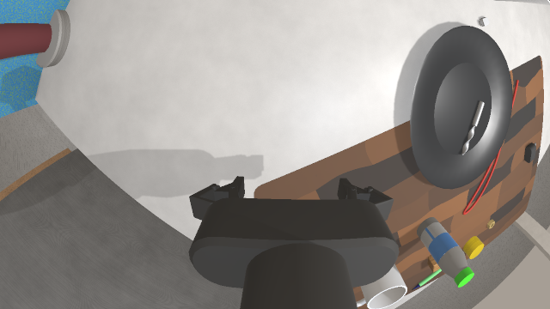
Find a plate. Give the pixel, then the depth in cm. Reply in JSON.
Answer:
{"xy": [455, 104], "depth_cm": 23.0}

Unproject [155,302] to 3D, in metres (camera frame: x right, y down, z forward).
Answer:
(-0.267, 0.331, 0.372)

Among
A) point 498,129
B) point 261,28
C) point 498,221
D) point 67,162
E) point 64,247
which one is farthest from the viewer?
point 67,162

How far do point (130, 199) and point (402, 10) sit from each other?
2.363ft

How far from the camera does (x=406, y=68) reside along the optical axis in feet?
0.719

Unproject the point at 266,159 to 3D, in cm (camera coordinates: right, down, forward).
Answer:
(-1.0, 0.5, 26.0)

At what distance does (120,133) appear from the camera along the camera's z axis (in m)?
0.243

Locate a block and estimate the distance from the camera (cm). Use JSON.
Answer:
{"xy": [432, 263], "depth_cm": 33.1}

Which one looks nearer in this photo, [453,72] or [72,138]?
[453,72]

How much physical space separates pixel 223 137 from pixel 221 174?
48 millimetres

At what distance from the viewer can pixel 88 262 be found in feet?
1.048

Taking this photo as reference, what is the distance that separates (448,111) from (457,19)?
131 mm

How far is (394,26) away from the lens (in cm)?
20.0

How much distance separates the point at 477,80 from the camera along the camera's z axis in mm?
215

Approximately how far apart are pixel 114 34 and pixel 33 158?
1.730m

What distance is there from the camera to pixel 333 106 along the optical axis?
237mm

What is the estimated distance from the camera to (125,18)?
0.617 ft

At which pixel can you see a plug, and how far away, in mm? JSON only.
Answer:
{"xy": [484, 21], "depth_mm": 178}

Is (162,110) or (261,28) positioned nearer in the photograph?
(261,28)

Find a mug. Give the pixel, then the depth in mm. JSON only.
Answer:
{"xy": [381, 286], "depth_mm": 270}

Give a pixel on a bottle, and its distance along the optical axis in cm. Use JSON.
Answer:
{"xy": [445, 251], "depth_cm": 24.1}

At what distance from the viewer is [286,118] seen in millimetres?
242
